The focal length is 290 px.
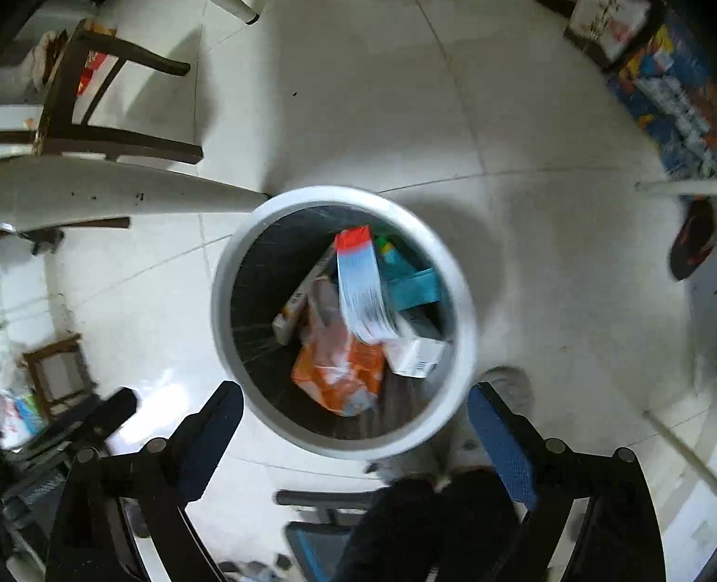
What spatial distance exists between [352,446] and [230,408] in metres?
0.189

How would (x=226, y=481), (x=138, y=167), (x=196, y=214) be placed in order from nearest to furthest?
(x=138, y=167) < (x=196, y=214) < (x=226, y=481)

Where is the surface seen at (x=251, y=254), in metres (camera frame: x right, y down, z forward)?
(-0.104, -0.037, 0.266)

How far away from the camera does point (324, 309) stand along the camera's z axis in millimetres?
281

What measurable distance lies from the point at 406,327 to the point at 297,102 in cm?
48.3

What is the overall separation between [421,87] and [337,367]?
0.470 m

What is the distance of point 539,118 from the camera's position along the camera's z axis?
1.162 ft

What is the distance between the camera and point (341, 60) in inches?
16.98

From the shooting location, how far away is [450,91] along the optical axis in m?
0.392

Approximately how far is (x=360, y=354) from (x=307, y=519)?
0.686m

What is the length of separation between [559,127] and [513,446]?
52.4 cm

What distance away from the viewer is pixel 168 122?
57.7cm

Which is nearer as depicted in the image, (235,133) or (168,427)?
(235,133)

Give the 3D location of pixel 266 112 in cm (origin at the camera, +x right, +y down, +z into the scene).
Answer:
(-18.7, -37.1, 49.2)

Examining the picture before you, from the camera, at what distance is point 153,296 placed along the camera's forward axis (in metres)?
0.676

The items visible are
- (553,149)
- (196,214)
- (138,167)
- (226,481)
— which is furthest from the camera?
(226,481)

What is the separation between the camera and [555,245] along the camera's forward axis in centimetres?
38.6

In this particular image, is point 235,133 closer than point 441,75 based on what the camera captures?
No

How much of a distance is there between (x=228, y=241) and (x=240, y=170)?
0.377 meters

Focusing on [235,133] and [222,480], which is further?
[222,480]

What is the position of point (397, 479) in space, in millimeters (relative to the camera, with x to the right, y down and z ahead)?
(69, 326, 420)

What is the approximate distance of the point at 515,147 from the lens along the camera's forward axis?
1.247 feet

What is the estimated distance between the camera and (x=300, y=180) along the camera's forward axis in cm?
49.5
